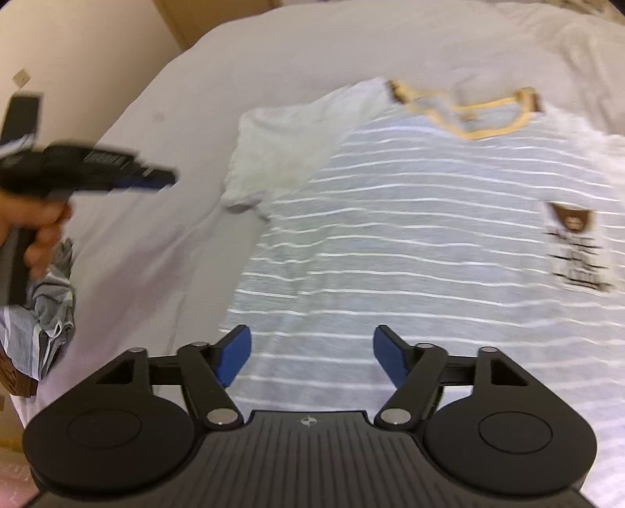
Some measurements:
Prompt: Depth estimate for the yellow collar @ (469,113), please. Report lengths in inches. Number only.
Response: 12.4

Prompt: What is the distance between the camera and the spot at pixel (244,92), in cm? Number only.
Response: 45.4

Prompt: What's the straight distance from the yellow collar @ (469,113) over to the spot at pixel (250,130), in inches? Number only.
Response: 12.3

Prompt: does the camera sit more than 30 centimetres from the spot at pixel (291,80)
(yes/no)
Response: yes

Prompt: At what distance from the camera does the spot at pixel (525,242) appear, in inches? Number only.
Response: 8.5

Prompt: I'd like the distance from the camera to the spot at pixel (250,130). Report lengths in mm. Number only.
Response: 383

